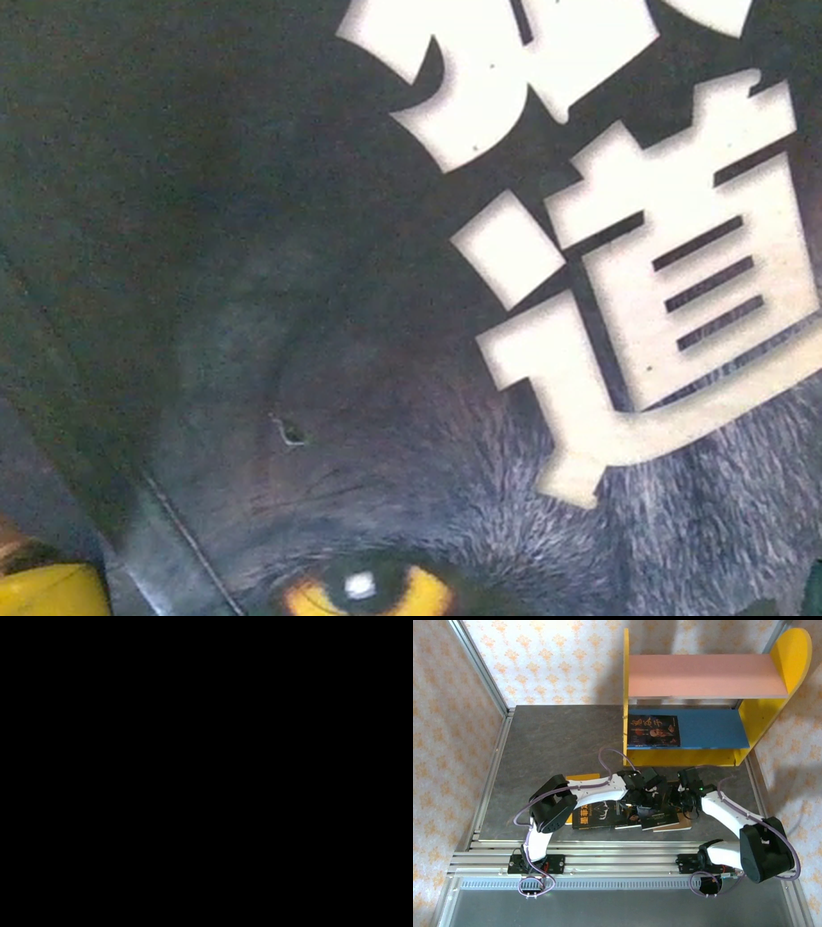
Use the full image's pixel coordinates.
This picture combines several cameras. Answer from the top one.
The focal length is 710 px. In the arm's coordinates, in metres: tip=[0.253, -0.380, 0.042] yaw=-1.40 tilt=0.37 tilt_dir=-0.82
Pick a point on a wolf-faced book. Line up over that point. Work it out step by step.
Wolf-faced book: at (420, 354)
Where the gripper would land: (437, 563)
Gap right in the picture ~ -0.002 m
Gap up in the picture ~ 0.032 m
Picture right, in the arm's axes = (cos(yaw), sin(yaw)) = (cos(-1.40), sin(-1.40)) = (0.170, -0.985)
Picture up, in the arm's axes = (-sin(yaw), cos(yaw)) = (0.985, 0.170)
Move = gap right * picture right + gap up * picture up = -0.002 * (0.170, -0.985) + 0.032 * (0.985, 0.170) = (0.031, 0.007) m
New position = tip + move = (0.253, -0.380) + (0.031, 0.007) = (0.284, -0.373) m
Distance to move = sqrt(0.031**2 + 0.007**2) = 0.032 m
Already lined up (within 0.02 m)? 0.032 >= 0.02, so no
